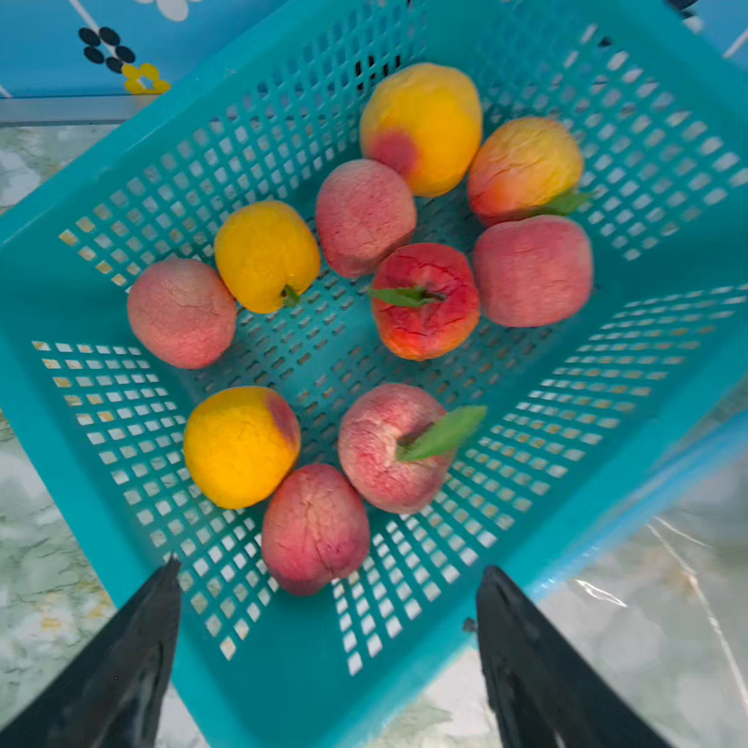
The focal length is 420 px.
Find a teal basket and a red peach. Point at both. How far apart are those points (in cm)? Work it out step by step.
Teal basket: at (287, 686), depth: about 17.8 cm
Red peach: at (315, 528), depth: about 21.5 cm
Gap in the image plane: about 5.0 cm
Depth gap = 21.5 - 17.8 = 3.7 cm
Straight-line distance = sqrt(gap in the image plane^2 + depth gap^2) = sqrt(5.0^2 + 3.7^2) = 6.2 cm
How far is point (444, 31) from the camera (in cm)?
28.0
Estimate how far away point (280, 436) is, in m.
0.230
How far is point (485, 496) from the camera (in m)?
0.207
